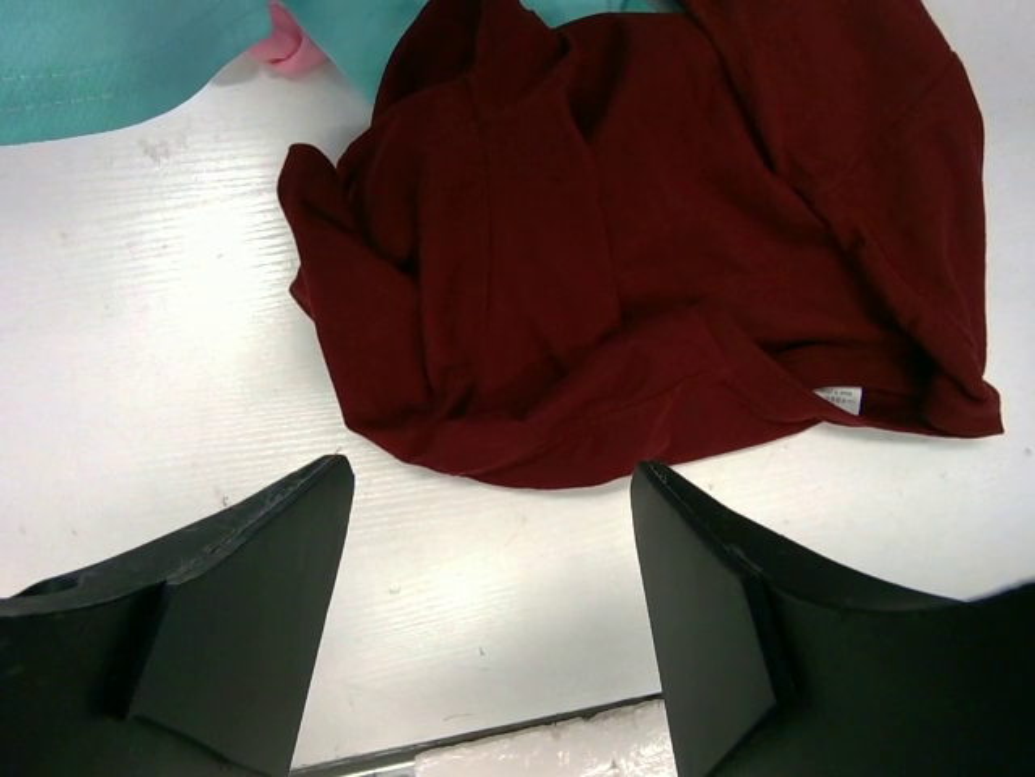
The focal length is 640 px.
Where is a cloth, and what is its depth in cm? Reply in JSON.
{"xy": [602, 243], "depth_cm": 28.1}
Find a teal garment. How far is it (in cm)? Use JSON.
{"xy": [88, 65], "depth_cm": 14.6}
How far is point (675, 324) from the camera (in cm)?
29.4
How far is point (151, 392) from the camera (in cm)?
32.0
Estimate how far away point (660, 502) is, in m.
0.12
